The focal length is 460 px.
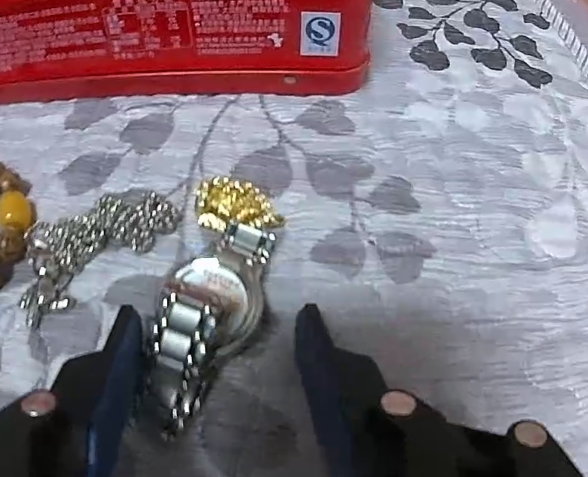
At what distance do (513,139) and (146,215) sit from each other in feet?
0.49

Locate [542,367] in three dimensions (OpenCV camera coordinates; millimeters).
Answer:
(78, 40, 123)

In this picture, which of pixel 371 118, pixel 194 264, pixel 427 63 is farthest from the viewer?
pixel 427 63

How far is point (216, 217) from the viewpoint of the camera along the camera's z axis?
0.15 metres

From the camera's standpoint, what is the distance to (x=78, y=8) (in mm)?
142

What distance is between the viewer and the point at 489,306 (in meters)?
0.13

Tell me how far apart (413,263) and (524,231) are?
47 mm

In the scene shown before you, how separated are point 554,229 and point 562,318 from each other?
0.04m

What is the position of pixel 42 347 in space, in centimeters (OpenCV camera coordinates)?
(-7.4, 3.4, 12.0)

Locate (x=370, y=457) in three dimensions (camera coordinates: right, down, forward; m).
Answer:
(0.013, 0.035, 0.067)

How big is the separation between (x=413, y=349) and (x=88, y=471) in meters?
0.09

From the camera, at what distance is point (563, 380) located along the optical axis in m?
0.12

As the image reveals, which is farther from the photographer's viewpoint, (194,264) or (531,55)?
(531,55)

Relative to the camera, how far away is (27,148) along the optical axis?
0.539 ft

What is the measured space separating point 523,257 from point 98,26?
0.18 meters

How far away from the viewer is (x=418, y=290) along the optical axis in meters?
0.14

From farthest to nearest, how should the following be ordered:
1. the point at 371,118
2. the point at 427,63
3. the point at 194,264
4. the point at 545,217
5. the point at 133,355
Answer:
1. the point at 427,63
2. the point at 371,118
3. the point at 545,217
4. the point at 194,264
5. the point at 133,355

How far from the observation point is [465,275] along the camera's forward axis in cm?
14.0

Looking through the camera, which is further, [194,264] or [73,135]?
[73,135]

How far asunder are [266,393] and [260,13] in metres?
0.13

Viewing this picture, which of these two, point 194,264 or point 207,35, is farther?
point 207,35

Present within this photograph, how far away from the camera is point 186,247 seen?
14.3cm

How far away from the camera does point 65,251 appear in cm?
13.4
